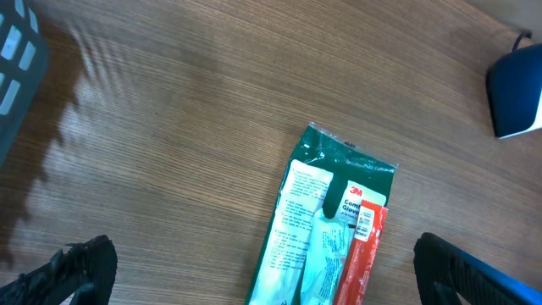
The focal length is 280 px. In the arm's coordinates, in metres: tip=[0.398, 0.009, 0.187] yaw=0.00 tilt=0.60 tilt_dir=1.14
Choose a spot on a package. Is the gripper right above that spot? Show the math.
Package: at (330, 234)
Where the gripper would land: (218, 199)
Error right in the image ≈ 0.116 m
Error up in the image ≈ -0.037 m
Image right, in the arm's axes = (cos(yaw), sin(yaw)) = (cos(0.00), sin(0.00)) = (1.000, 0.000)
Image up, in the arm's axes = (-sin(yaw), cos(yaw)) = (0.000, 1.000)
Move = error right × image right + error up × image up = 0.116 × (1.000, 0.000) + (-0.037) × (0.000, 1.000) = (0.116, -0.037) m
Target = tip + move = (0.398, 0.009) + (0.116, -0.037) = (0.514, -0.028) m
Distance to move = √(0.116² + (-0.037)²) = 0.122 m
Lined up (within 0.02 m)? 0.122 ≥ 0.02, so no
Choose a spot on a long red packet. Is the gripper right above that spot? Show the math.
Long red packet: at (373, 212)
Where the gripper would land: (218, 199)
Error right in the image ≈ 0.179 m
Error up in the image ≈ -0.017 m
Image right, in the arm's axes = (cos(yaw), sin(yaw)) = (cos(0.00), sin(0.00)) = (1.000, 0.000)
Image up, in the arm's axes = (-sin(yaw), cos(yaw)) = (0.000, 1.000)
Move = error right × image right + error up × image up = 0.179 × (1.000, 0.000) + (-0.017) × (0.000, 1.000) = (0.179, -0.017) m
Target = tip + move = (0.398, 0.009) + (0.179, -0.017) = (0.577, -0.008) m
Distance to move = √(0.179² + (-0.017)²) = 0.180 m
Lined up (within 0.02 m)? 0.180 ≥ 0.02, so no
